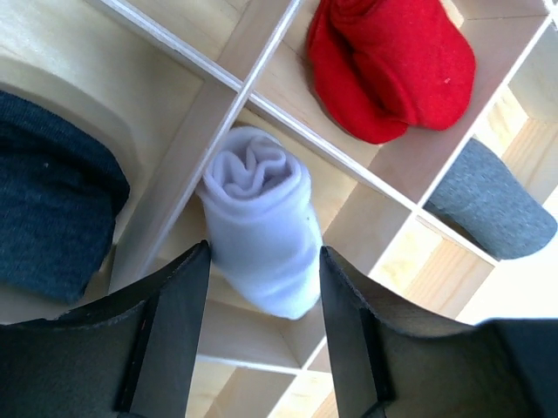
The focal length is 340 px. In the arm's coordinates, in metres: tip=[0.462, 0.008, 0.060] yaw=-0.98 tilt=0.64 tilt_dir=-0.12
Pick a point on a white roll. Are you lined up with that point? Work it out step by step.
White roll: pixel (261, 231)
Spot straight below the gripper: (264, 251)
Offset right in the picture ≈ -0.004 m
Offset up in the picture ≈ 0.015 m
Picture right, in the arm's axes = (cos(yaw), sin(yaw)) = (cos(-0.98), sin(-0.98)) = (0.557, -0.830)
Picture up, in the arm's axes = (-sin(yaw), cos(yaw)) = (0.830, 0.557)
Move = offset right * picture right + offset up * picture up = -0.004 * (0.557, -0.830) + 0.015 * (0.830, 0.557) = (0.010, 0.012) m
New position = tip + move = (0.462, 0.008) + (0.010, 0.012) = (0.472, 0.020) m
Distance to move = sqrt(0.010^2 + 0.012^2) = 0.016 m
Lined up (within 0.02 m)? 0.016 < 0.02, so yes
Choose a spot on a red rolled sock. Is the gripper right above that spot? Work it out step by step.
Red rolled sock: pixel (392, 70)
Spot straight below the gripper: (264, 251)
Offset right in the picture ≈ 0.058 m
Offset up in the picture ≈ 0.073 m
Picture right, in the arm's axes = (cos(yaw), sin(yaw)) = (cos(-0.98), sin(-0.98)) = (0.557, -0.830)
Picture up, in the arm's axes = (-sin(yaw), cos(yaw)) = (0.830, 0.557)
Move = offset right * picture right + offset up * picture up = 0.058 * (0.557, -0.830) + 0.073 * (0.830, 0.557) = (0.093, -0.007) m
New position = tip + move = (0.462, 0.008) + (0.093, -0.007) = (0.555, 0.001) m
Distance to move = sqrt(0.093^2 + (-0.007)^2) = 0.093 m
Lined up (within 0.02 m)? 0.093 >= 0.02, so no
